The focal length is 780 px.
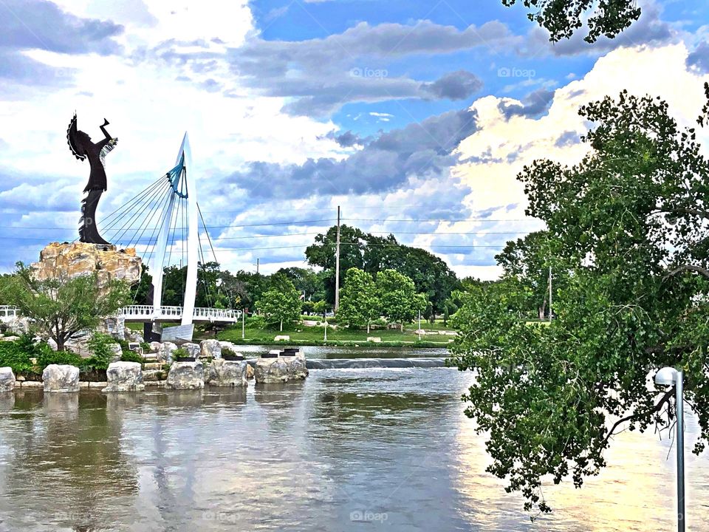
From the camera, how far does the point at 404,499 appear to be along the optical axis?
45.8 feet

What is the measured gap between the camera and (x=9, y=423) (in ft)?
70.9

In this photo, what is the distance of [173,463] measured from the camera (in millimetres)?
16734

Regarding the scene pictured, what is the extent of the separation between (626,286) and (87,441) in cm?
1444

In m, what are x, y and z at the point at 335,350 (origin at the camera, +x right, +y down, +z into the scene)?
(-1.41, 6.31, 58.44)

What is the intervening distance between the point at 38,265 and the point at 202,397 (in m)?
22.3

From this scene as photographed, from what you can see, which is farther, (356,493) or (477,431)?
(356,493)

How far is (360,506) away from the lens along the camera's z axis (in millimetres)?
13469

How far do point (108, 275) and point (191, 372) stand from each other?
47.4ft

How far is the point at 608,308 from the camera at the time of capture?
8703mm

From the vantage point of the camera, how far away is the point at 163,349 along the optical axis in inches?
1542

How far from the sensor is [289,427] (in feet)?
71.5

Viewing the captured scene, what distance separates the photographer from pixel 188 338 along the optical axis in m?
50.3

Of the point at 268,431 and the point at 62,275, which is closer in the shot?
the point at 268,431

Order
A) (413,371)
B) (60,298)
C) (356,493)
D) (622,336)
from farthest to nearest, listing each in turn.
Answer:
(413,371) → (60,298) → (356,493) → (622,336)

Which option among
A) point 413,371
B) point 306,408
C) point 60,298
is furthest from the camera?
point 413,371

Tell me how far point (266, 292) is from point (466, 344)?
70238 millimetres

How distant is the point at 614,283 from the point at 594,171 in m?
1.58

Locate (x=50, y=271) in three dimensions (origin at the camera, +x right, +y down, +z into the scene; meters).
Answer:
(-17.50, 0.32, 45.09)

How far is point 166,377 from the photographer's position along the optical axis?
106ft

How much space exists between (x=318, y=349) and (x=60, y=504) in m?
47.2

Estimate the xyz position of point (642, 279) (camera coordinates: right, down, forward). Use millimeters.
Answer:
(3366, 160, 9164)

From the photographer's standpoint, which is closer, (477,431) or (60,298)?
(477,431)
